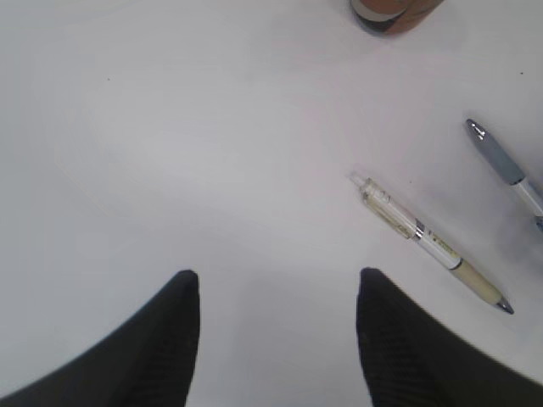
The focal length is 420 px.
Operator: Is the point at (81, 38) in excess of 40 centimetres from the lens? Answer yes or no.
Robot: no
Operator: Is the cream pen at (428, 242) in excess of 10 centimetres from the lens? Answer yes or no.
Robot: yes
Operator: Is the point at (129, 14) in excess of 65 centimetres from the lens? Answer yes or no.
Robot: no
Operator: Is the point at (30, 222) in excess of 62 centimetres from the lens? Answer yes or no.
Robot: no
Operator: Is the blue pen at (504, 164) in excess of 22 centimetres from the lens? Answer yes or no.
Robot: yes
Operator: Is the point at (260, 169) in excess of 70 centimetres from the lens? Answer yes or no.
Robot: no
